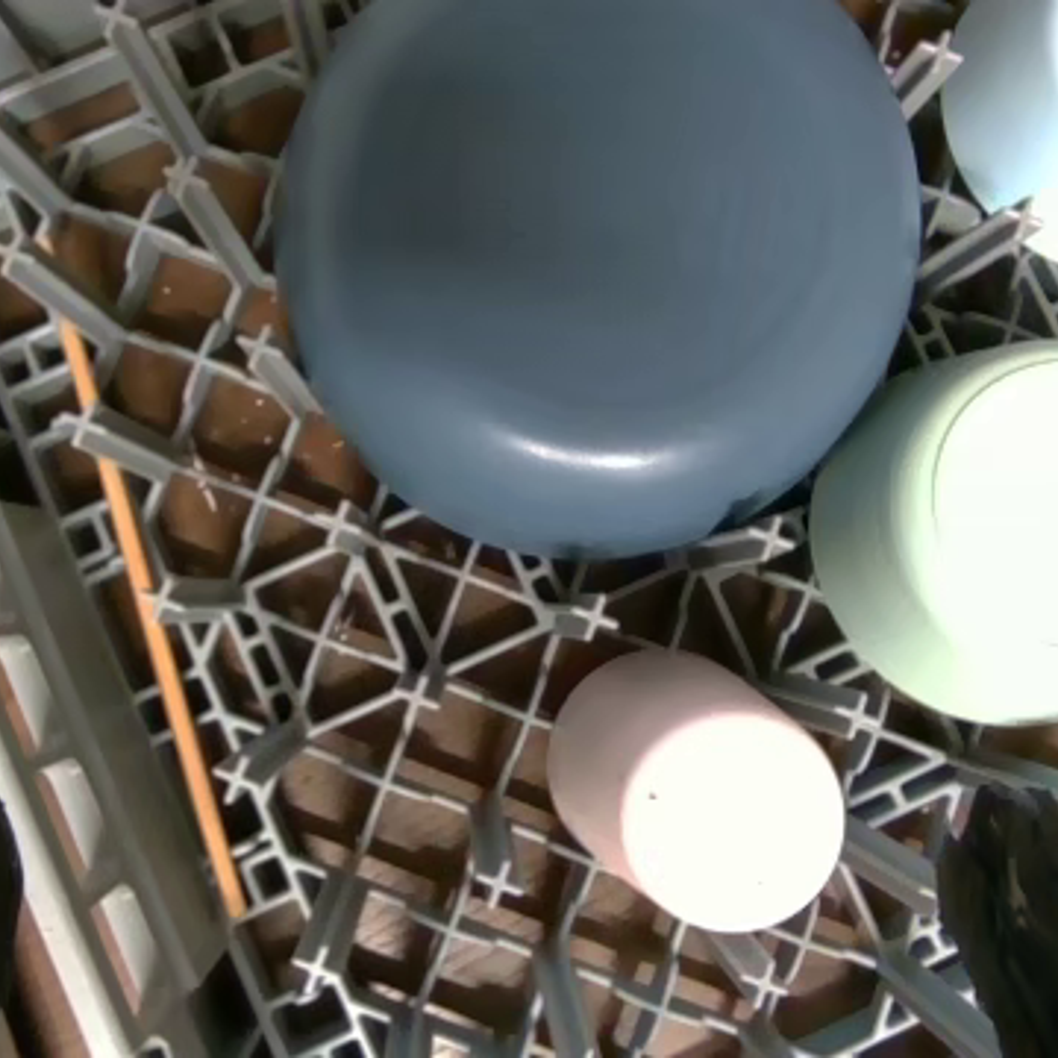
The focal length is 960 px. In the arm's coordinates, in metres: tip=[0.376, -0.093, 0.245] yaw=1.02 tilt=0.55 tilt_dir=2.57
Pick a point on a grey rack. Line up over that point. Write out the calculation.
Grey rack: pixel (589, 974)
Spot straight below the gripper: (464, 707)
Offset right in the picture ≈ 0.045 m
Offset up in the picture ≈ -0.092 m
Picture right, in the arm's axes = (cos(yaw), sin(yaw)) = (cos(1.02), sin(1.02)) = (0.523, 0.852)
Picture up, in the arm's axes = (-sin(yaw), cos(yaw)) = (-0.852, 0.523)
Move = offset right × picture right + offset up × picture up = 0.045 × (0.523, 0.852) + (-0.092) × (-0.852, 0.523) = (0.102, -0.010) m
Goal = tip + move = (0.376, -0.093) + (0.102, -0.010) = (0.478, -0.103) m
Length of the move = √(0.102² + (-0.010)²) = 0.102 m
Lined up to begin with (within 0.02 m)? 0.102 ≥ 0.02, so no
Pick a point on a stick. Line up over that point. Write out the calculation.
Stick: pixel (127, 530)
Spot straight below the gripper: (464, 707)
Offset right in the picture ≈ -0.114 m
Offset up in the picture ≈ 0.060 m
Picture right, in the arm's axes = (cos(yaw), sin(yaw)) = (cos(1.02), sin(1.02)) = (0.523, 0.852)
Picture up, in the arm's axes = (-sin(yaw), cos(yaw)) = (-0.852, 0.523)
Move = offset right × picture right + offset up × picture up = -0.114 × (0.523, 0.852) + 0.060 × (-0.852, 0.523) = (-0.111, -0.066) m
Goal = tip + move = (0.376, -0.093) + (-0.111, -0.066) = (0.265, -0.159) m
Length of the move = √((-0.111)² + (-0.066)²) = 0.129 m
Lined up to begin with (within 0.02 m)? 0.129 ≥ 0.02, so no
